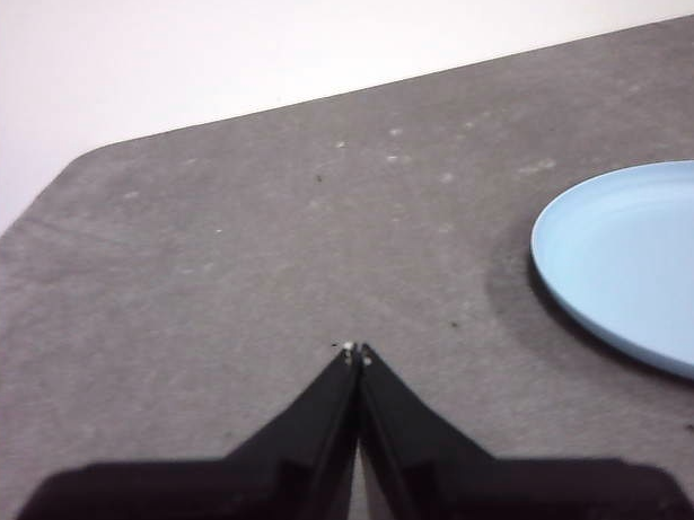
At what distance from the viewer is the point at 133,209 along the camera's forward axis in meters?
0.542

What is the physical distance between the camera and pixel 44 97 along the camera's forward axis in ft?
2.377

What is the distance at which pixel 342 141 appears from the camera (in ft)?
1.947

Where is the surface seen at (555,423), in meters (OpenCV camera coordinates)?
(0.098, 0.077, 0.239)

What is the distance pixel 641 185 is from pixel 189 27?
598mm

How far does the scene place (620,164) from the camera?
0.427 meters

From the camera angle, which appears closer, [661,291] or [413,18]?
[661,291]

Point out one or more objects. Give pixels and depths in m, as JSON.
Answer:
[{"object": "plate", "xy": [631, 257], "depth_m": 0.318}]

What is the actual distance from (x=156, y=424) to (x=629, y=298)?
0.900ft

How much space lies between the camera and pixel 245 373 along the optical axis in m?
0.305

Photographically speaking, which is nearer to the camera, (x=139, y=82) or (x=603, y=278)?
(x=603, y=278)

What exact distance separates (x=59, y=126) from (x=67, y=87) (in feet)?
0.198

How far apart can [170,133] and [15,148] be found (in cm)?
22.0

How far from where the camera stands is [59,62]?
703 mm

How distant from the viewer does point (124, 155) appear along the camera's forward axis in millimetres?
700

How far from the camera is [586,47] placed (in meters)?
0.708

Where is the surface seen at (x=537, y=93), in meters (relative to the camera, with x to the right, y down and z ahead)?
(0.225, -0.197, 0.601)
